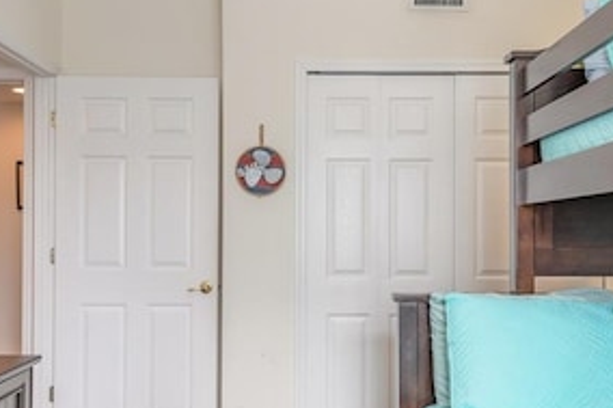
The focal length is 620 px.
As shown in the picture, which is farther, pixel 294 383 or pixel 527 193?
pixel 294 383

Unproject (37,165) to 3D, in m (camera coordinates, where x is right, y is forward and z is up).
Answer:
(-1.44, 3.35, 0.20)

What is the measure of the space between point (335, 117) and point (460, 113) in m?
0.64

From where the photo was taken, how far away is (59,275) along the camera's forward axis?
3329mm

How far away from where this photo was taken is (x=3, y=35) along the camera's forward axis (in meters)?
2.74

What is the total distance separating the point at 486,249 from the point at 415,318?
131 centimetres

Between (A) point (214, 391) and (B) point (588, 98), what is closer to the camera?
(B) point (588, 98)

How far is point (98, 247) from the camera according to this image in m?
3.35

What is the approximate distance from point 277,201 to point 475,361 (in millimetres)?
1625

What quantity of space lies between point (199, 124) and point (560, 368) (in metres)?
2.30

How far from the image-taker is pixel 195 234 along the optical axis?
11.0ft

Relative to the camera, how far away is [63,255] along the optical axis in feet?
10.9

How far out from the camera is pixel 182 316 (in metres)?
3.32

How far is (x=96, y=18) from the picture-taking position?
3444 millimetres

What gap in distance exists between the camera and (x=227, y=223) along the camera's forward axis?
314cm

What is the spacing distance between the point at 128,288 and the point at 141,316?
166mm

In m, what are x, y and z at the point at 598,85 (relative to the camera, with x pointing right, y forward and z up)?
(0.77, 1.63, 0.31)

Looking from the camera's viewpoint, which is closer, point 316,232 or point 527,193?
point 527,193

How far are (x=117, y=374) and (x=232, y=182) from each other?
1213mm

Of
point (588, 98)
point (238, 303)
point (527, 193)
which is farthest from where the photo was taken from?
point (238, 303)

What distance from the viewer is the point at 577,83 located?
2152 millimetres

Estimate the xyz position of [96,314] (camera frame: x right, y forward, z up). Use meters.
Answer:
(-1.13, 3.33, -0.59)

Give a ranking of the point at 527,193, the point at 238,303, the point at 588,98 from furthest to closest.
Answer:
1. the point at 238,303
2. the point at 527,193
3. the point at 588,98
